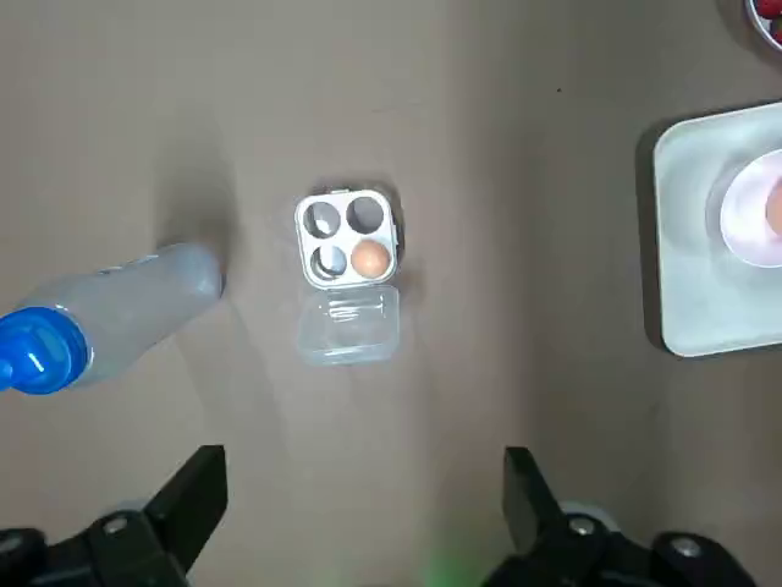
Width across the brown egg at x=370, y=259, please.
Approx. 38 mm.

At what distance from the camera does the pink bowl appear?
Approx. 496 mm.

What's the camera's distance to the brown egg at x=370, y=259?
Approx. 494 mm.

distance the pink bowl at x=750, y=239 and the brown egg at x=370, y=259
Approx. 402 mm.

